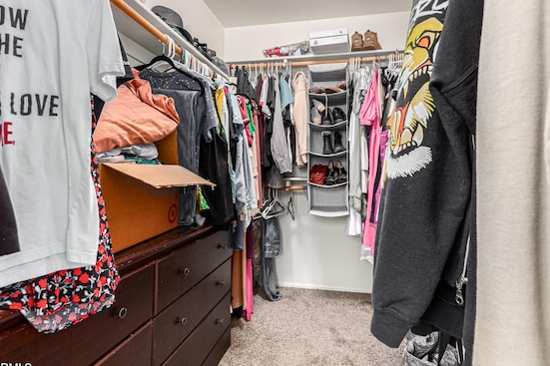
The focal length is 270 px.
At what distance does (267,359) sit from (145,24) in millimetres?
1823

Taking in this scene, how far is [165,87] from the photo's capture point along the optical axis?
1.33 metres

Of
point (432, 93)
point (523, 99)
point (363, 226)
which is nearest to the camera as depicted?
point (523, 99)

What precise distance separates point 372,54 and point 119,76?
209cm

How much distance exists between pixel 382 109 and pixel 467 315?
1832 mm

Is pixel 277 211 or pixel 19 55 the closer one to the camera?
pixel 19 55

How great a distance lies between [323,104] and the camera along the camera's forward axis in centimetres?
238

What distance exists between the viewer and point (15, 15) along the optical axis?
0.58m

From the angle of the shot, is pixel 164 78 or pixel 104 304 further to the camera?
pixel 164 78

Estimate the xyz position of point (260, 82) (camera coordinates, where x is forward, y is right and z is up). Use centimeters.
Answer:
(226, -12, 84)

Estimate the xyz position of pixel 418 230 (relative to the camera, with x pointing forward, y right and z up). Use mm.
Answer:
(452, 239, -79)

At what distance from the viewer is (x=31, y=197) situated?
0.59 m

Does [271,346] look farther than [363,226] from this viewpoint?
No

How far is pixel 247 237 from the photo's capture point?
2072 mm

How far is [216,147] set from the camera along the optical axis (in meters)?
1.33

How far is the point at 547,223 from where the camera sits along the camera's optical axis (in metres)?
0.30

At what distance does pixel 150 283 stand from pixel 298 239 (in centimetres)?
180

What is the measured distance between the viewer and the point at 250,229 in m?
2.06

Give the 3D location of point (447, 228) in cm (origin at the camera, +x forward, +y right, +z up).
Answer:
(44, 28, -7)

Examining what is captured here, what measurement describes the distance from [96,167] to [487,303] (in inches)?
33.0

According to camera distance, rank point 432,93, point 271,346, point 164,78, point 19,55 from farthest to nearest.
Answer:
point 271,346 → point 164,78 → point 19,55 → point 432,93

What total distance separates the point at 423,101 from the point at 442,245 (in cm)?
24

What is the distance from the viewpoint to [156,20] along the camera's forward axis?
1.29 m
